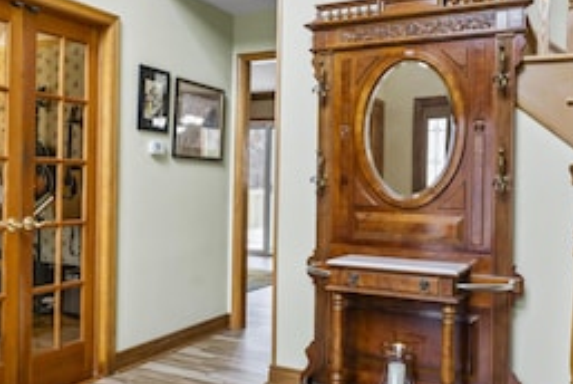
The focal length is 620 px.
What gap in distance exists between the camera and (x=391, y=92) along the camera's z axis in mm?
3218

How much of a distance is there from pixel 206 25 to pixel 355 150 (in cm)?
185

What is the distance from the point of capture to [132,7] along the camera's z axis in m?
3.68

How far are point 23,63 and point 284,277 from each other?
1.82 meters

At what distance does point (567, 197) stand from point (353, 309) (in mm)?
1078

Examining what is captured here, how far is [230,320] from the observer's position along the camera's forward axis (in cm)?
485

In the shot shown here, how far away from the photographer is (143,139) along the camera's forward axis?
380 centimetres

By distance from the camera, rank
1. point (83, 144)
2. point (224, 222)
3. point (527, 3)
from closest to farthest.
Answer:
point (527, 3) → point (83, 144) → point (224, 222)

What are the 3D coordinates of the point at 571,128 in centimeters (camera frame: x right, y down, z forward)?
(121, -28, 294)

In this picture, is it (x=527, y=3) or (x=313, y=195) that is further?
(x=313, y=195)

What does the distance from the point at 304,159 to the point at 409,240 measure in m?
0.73

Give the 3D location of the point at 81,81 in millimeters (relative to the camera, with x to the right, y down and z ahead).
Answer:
(-1199, -641, 3433)

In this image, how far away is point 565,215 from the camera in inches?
119

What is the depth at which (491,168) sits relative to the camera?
3.02 m

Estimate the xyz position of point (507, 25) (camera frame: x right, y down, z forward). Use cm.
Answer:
(96, -75, 297)

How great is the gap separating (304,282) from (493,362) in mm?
1015

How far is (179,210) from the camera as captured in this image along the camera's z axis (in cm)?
419

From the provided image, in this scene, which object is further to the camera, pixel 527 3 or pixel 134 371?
pixel 134 371

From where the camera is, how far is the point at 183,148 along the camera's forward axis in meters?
4.19

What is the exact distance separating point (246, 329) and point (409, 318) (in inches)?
81.1

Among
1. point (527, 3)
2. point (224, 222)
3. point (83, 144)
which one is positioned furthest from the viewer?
point (224, 222)

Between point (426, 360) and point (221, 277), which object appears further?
point (221, 277)

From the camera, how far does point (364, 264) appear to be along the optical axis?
2973mm
